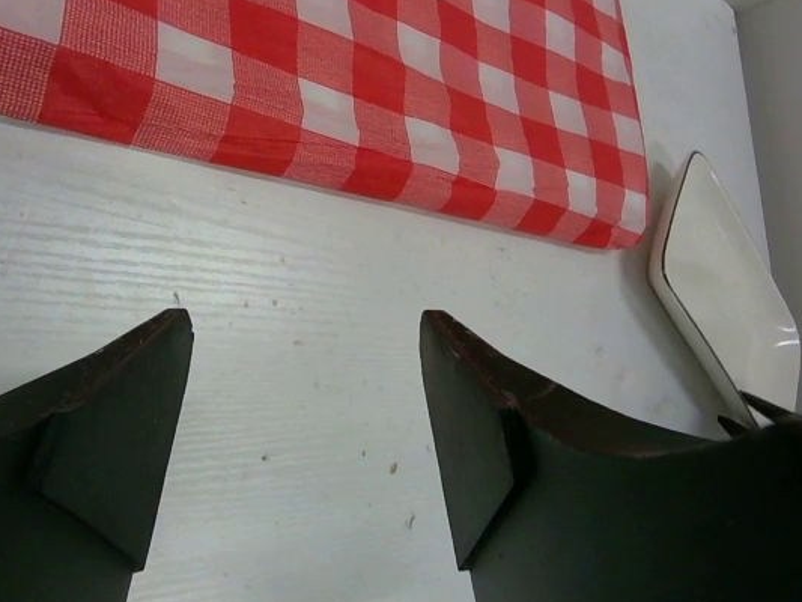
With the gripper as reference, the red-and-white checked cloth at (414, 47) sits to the right.
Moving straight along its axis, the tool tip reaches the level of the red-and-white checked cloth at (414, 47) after 7.8 inches.
